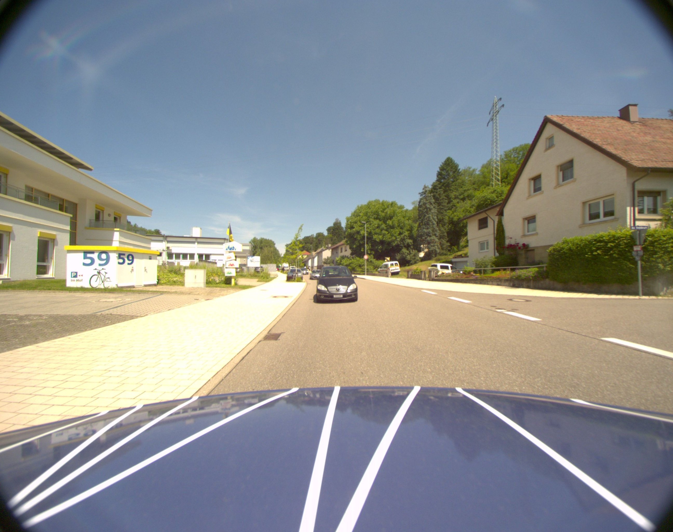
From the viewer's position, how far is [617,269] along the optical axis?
33.3 feet

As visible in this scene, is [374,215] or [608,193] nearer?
[608,193]

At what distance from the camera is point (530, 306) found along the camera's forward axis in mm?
8664

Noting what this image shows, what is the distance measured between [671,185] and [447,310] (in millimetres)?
14205

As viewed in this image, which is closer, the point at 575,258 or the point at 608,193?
the point at 575,258

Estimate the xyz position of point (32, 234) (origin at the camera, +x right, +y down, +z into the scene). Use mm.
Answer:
(-16347, -1830, 12669)

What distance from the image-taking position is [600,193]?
1268 cm

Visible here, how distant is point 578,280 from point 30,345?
61.3ft

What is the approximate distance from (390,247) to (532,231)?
965 inches

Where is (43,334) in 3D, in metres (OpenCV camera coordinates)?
(-6.51, 1.46, 5.23)

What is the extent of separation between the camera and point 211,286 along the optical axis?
15.4 m

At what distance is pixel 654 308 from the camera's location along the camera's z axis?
7.93 m

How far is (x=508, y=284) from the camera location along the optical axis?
14.1 m

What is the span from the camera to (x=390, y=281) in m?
22.4

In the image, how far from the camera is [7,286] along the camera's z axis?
1083cm

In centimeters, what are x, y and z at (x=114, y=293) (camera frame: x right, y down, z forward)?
(-1019, 115, 1079)

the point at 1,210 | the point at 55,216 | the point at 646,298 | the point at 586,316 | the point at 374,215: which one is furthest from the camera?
the point at 374,215

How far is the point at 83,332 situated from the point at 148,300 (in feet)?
16.5

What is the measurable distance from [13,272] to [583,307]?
24.9 metres

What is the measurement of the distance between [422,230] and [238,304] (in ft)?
115

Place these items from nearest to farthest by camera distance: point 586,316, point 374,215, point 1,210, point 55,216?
point 586,316 < point 1,210 < point 55,216 < point 374,215

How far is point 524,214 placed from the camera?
1774 centimetres
